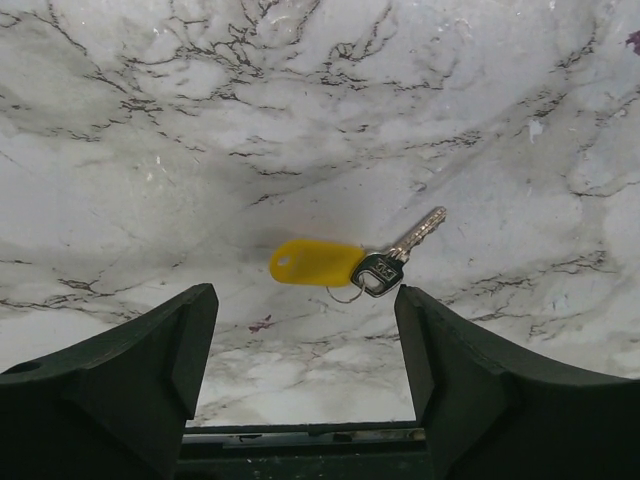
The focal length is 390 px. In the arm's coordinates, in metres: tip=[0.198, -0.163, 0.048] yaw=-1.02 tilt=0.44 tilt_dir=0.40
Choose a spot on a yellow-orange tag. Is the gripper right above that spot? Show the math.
Yellow-orange tag: pixel (314, 263)
Going straight down, the gripper lands at: (303, 257)
Offset right in the picture: about 0.005 m
Offset up in the picture: about -0.003 m
Picture right, in the arm's axes = (cos(yaw), sin(yaw)) = (cos(-1.02), sin(-1.02)) = (0.523, -0.852)
Picture up, in the arm's axes = (-sin(yaw), cos(yaw)) = (0.852, 0.523)
Move = offset right * picture right + offset up * picture up = 0.005 * (0.523, -0.852) + (-0.003) * (0.852, 0.523) = (0.000, -0.006) m
New position = tip + move = (0.198, -0.163) + (0.000, -0.006) = (0.198, -0.169) m
Distance to move = sqrt(0.000^2 + (-0.006)^2) = 0.006 m
Lined up (within 0.02 m)? 0.006 < 0.02, so yes
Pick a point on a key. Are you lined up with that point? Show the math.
Key: pixel (398, 258)
Going straight down, the gripper lands at: (303, 257)
Offset right in the picture: about 0.045 m
Offset up in the picture: about -0.004 m
Picture right, in the arm's axes = (cos(yaw), sin(yaw)) = (cos(-1.02), sin(-1.02)) = (0.523, -0.852)
Picture up, in the arm's axes = (-sin(yaw), cos(yaw)) = (0.852, 0.523)
Move = offset right * picture right + offset up * picture up = 0.045 * (0.523, -0.852) + (-0.004) * (0.852, 0.523) = (0.020, -0.040) m
New position = tip + move = (0.198, -0.163) + (0.020, -0.040) = (0.218, -0.203) m
Distance to move = sqrt(0.020^2 + (-0.040)^2) = 0.045 m
Lined up (within 0.02 m)? 0.045 >= 0.02, so no
